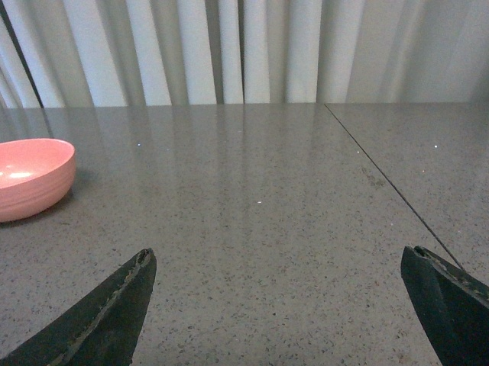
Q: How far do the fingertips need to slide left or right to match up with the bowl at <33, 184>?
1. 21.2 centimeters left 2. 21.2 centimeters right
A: 1. 21.2 centimeters left
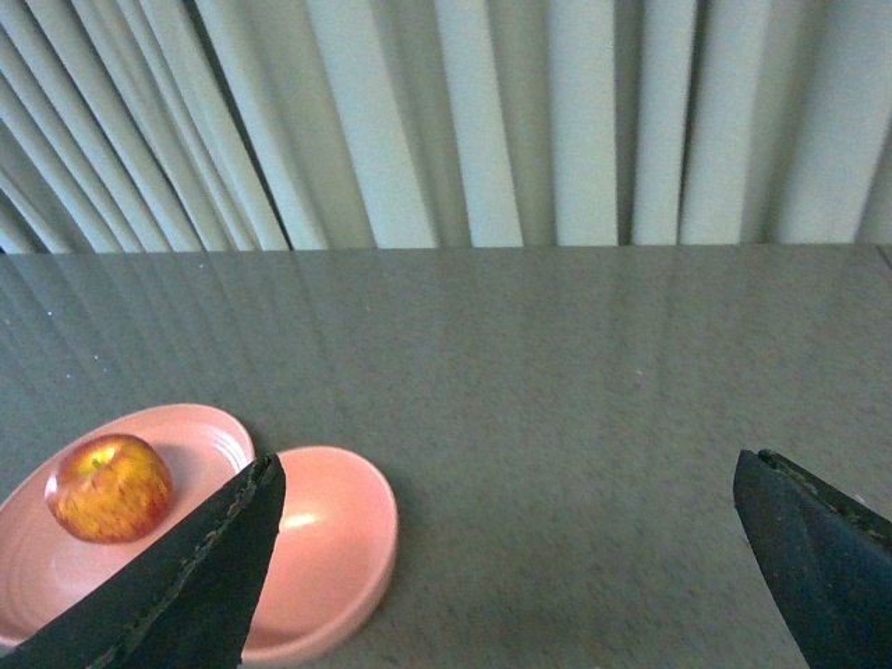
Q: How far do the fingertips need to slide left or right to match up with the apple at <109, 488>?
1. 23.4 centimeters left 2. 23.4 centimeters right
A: 1. 23.4 centimeters left
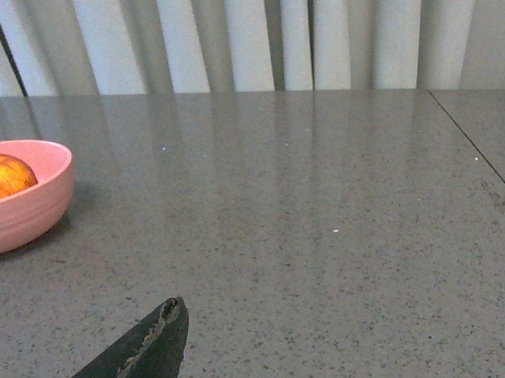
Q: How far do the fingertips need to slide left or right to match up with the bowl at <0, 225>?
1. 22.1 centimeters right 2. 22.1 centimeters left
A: 2. 22.1 centimeters left
